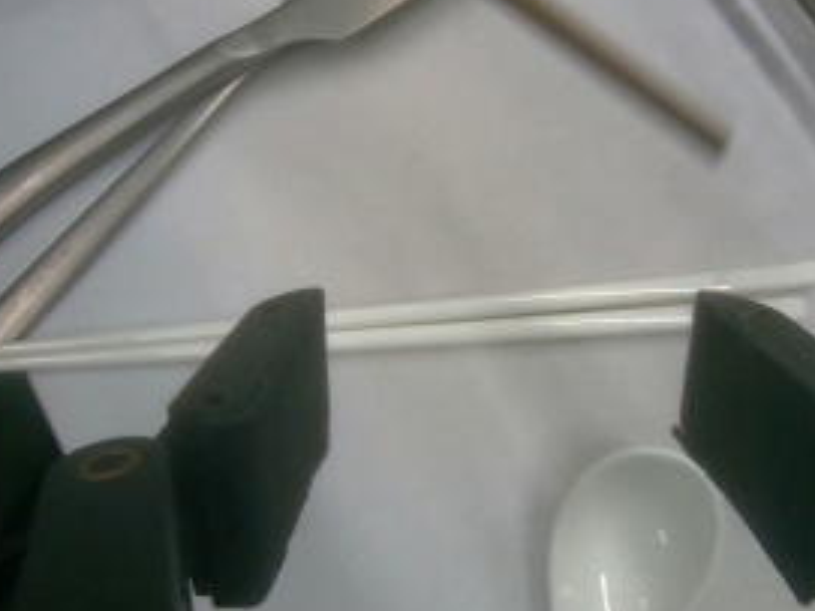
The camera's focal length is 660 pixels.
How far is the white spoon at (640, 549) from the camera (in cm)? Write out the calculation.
True size ~ 4.7 cm
Edge pixels: (551, 549), (717, 549)
Size in pixels = 717 - 551 = 166 px
Distance from the camera = focal length * true size / size in pixels = 660 * 4.7 / 166 = 18.7 cm
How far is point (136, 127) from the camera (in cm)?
19.4
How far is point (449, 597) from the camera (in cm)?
18.0
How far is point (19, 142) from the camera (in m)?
0.201
